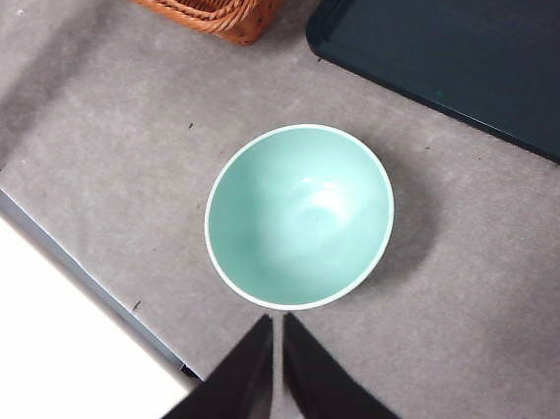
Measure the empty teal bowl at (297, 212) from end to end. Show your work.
Real size: about 12.3 cm
Opposite edges: (205, 217), (392, 217)
Size in pixels = 392 - 205 = 187 px
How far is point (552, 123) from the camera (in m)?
0.289
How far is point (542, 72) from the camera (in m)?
0.302
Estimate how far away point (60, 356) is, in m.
0.360
